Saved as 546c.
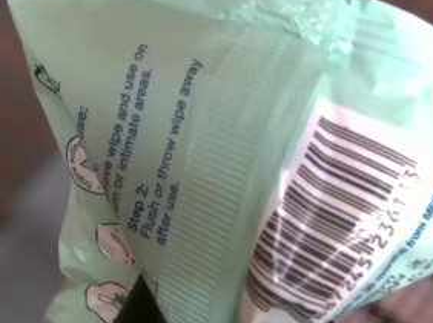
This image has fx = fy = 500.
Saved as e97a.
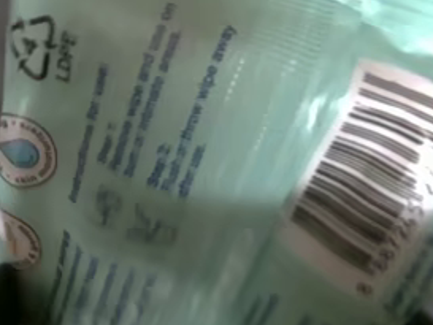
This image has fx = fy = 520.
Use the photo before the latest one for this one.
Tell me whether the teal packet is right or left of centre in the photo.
Right.

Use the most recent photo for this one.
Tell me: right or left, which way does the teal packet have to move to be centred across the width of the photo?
Left.

